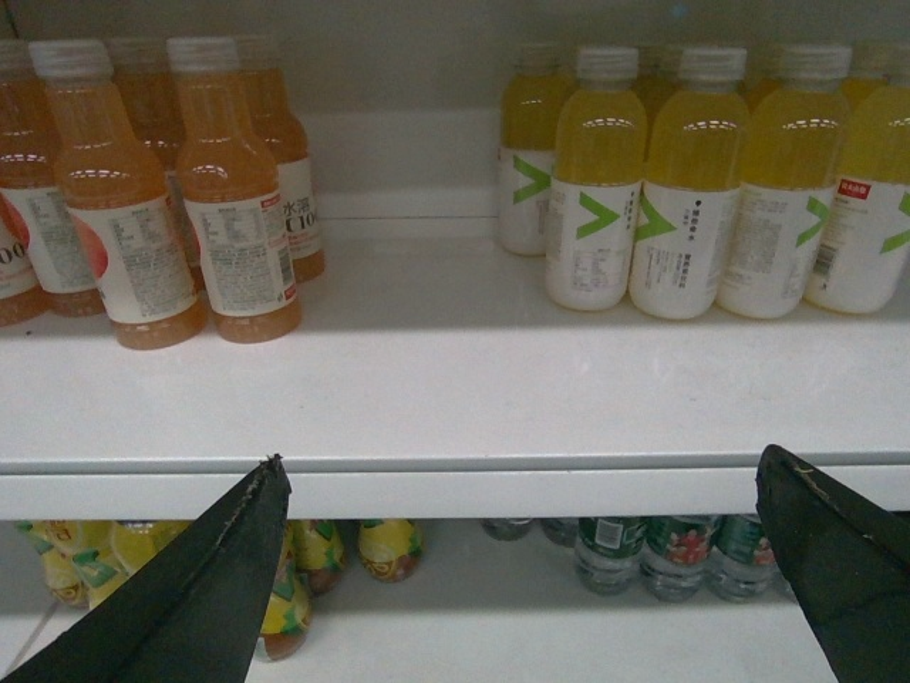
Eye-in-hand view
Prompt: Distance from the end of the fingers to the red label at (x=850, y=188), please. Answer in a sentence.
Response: The distance separating the red label at (x=850, y=188) from the fingertips is 16.6 inches.

